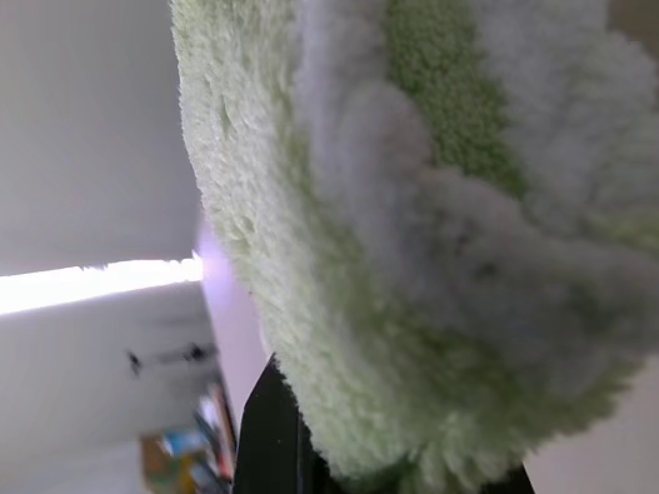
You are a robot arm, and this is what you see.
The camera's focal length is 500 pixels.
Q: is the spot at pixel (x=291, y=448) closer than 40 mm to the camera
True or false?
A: False
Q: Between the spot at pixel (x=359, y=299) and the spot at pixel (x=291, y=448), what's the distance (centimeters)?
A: roughly 2.1 cm
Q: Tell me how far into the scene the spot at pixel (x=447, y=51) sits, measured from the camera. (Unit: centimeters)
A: About 5.8 cm from the camera.
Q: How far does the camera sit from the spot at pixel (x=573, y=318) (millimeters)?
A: About 53 mm from the camera.
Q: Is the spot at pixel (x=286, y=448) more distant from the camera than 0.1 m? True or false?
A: False
